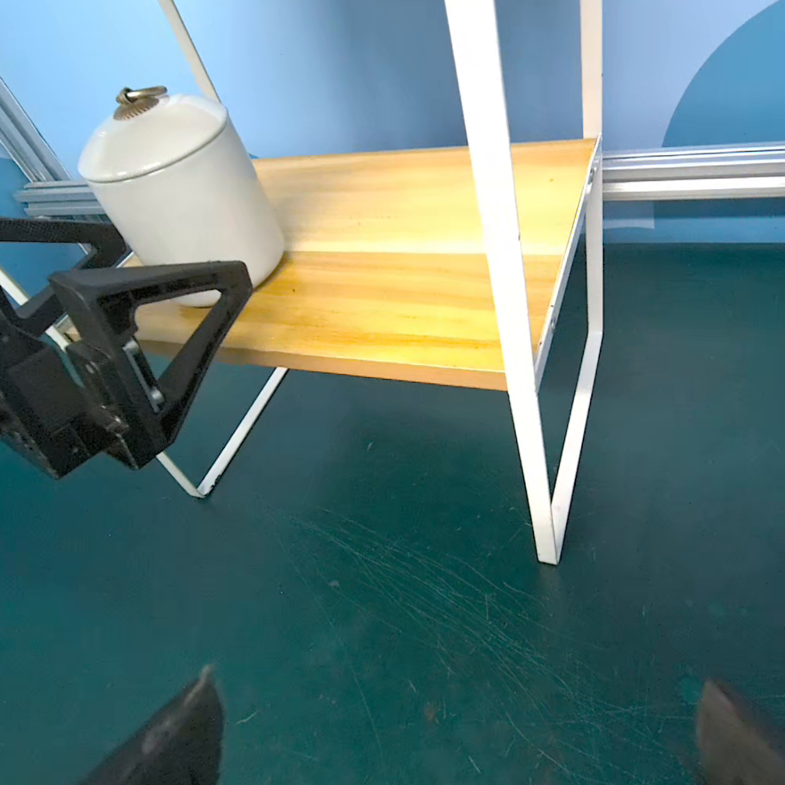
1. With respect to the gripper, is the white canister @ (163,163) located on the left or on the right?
Left.
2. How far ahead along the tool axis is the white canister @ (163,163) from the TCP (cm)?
20.8 cm.
